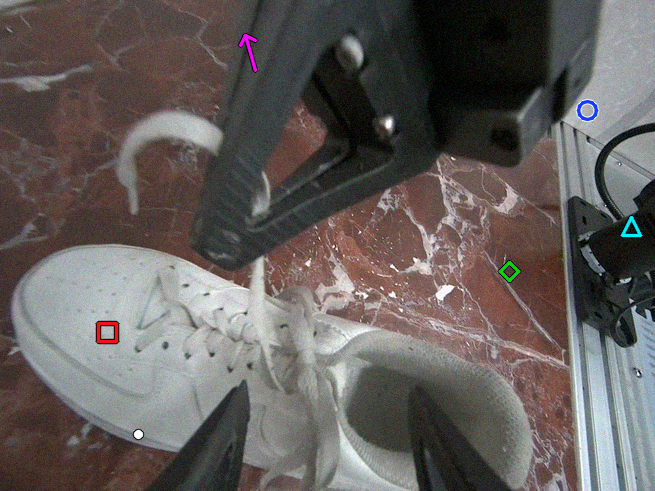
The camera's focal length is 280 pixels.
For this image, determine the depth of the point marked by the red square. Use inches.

Approximately 5.8 in.

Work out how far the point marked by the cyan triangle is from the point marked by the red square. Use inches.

The distance is about 19.8 in.

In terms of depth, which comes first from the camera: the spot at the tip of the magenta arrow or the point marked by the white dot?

The spot at the tip of the magenta arrow sits closer.

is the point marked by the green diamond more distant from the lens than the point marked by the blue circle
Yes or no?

no

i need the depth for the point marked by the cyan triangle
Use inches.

12.5 in, roughly.

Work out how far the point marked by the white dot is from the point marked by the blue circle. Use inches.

30.8 in

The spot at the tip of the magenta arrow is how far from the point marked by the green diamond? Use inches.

Looks like 14.0 in.

